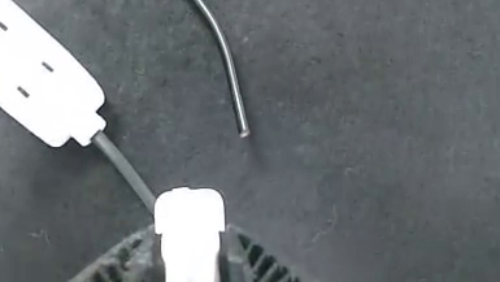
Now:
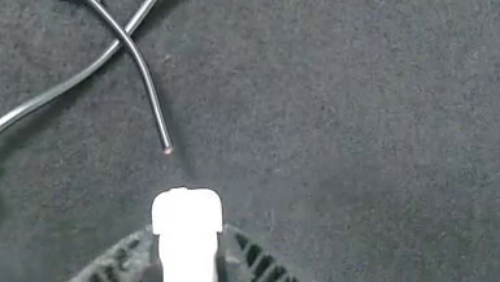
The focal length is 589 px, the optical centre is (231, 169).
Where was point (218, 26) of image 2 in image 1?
[299, 14]
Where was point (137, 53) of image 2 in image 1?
[214, 33]
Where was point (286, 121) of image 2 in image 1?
[358, 118]
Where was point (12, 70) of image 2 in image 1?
[87, 37]
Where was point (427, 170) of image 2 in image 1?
[498, 184]
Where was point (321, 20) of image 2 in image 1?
[405, 18]
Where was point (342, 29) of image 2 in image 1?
[425, 30]
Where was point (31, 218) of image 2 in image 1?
[95, 188]
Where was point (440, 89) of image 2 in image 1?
out of view
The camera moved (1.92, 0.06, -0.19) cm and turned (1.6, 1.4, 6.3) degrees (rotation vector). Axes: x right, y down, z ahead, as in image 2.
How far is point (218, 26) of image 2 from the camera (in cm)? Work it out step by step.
Same point in image 1: (299, 14)
Lens distortion: small
Without the rotation = (299, 14) rotated by (-1.6, -1.4, -6.3) degrees = (268, 26)
Disparity in x = 268 − 218 = 50 px
Pixels from centre = 268 − 231 = 37 px
Depth = (focal length × move right − pixels from centre × move ahead) ÷ disparity = (589 × 1.92 − 37 × (-0.19)) ÷ 50 = (1130.88 − (-7.03)) ÷ 50 = 1137.91 ÷ 50 = 22.8 cm
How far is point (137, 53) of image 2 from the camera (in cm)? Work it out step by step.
Same point in image 1: (214, 33)
Lens distortion: small
Without the rotation = (214, 33) rotated by (-1.6, -1.4, -6.3) degrees = (186, 53)
Disparity in x = 186 − 137 = 49 px
Pixels from centre = 186 − 231 = -45 px
Depth = (focal length × move right − pixels from centre × move ahead) ÷ disparity = (589 × 1.92 − (-45) × (-0.19)) ÷ 49 = (1130.88 − 8.55) ÷ 49 = 1122.33 ÷ 49 = 22.9 cm
